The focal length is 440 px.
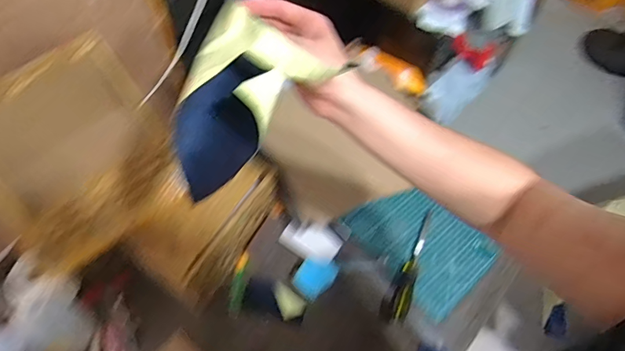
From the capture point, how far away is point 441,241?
897 mm

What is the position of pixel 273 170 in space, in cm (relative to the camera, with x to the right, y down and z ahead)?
(-7.2, -0.9, 80.3)

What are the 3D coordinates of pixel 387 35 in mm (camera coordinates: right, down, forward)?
(251, -466, 1432)

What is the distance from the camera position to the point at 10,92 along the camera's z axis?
1.830 ft

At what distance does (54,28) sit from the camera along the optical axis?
613mm

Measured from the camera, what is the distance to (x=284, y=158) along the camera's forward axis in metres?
0.839

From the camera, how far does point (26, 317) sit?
2.255ft

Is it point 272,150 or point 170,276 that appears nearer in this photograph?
point 170,276

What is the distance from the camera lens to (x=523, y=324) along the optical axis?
1.570 meters

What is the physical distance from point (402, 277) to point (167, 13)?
63.9 centimetres

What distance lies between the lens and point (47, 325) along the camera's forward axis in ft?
2.284

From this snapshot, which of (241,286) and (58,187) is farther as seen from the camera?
(241,286)

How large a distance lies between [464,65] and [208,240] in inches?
45.36

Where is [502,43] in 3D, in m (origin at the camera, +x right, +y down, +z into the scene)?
(0.675, -0.469, 1.531)

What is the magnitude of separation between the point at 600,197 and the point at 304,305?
6.728ft

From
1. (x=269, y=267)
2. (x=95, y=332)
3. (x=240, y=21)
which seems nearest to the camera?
(x=240, y=21)

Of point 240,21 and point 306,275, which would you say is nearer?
point 240,21

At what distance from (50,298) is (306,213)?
0.457m

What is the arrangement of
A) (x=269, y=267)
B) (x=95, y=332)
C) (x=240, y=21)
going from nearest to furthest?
(x=240, y=21) → (x=95, y=332) → (x=269, y=267)

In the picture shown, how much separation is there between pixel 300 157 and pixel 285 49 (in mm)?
491

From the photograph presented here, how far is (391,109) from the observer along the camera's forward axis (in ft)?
1.415

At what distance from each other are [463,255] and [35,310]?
30.26 inches

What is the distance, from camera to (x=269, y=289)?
2.722 ft
